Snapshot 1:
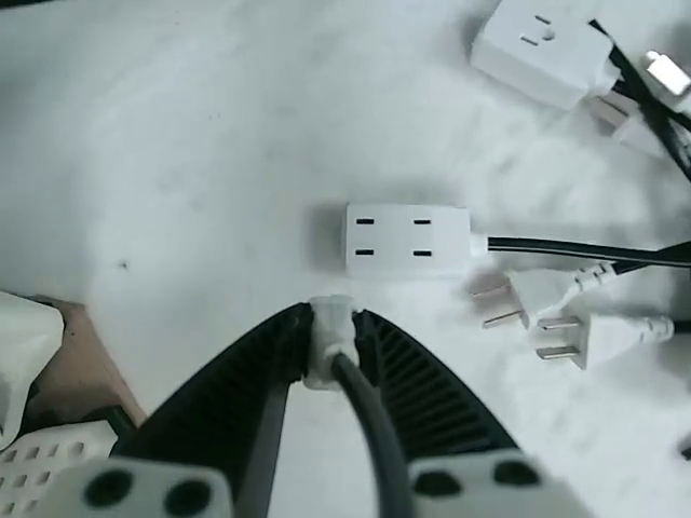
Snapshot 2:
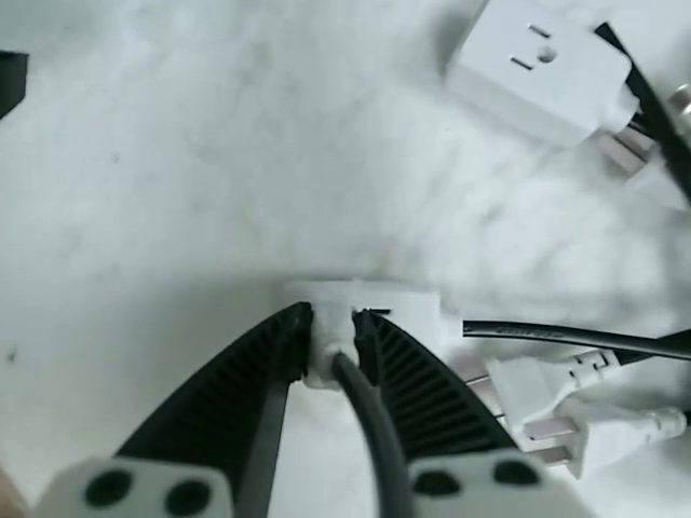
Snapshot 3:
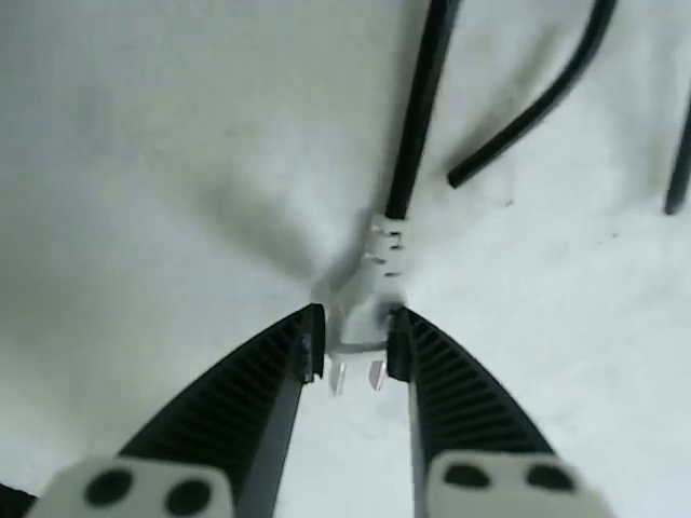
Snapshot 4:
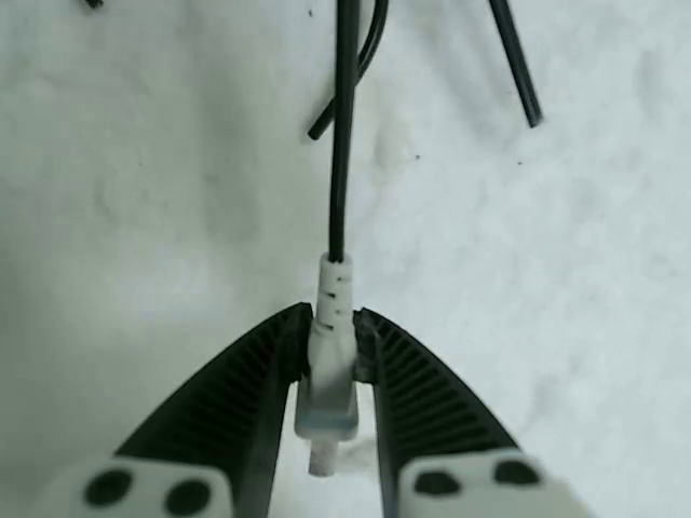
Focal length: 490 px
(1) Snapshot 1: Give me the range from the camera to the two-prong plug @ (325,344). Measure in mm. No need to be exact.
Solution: Approximately 119 mm.
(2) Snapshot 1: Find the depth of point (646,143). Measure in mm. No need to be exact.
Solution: Close to 197 mm.
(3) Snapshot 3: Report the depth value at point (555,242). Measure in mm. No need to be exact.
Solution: I'd say 114 mm.
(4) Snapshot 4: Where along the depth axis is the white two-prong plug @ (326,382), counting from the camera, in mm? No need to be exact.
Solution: It's 117 mm away.
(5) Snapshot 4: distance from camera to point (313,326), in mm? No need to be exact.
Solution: Point (313,326) sits about 119 mm away.
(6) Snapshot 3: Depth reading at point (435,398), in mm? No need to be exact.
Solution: 95 mm or so.
